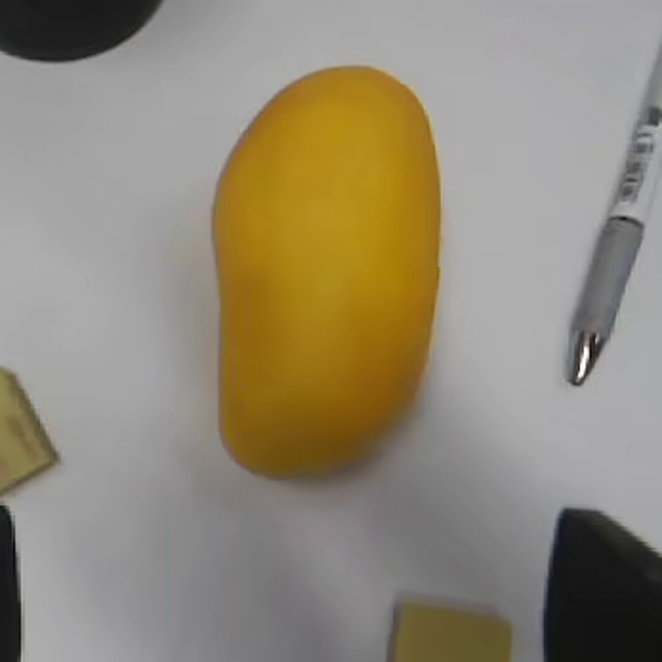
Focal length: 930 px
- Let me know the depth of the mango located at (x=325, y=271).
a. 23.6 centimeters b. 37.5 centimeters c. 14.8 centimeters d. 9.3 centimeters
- a.
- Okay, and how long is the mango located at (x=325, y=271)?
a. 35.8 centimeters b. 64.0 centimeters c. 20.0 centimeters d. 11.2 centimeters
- d.
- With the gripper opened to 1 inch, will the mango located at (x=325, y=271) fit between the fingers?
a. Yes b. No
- b.
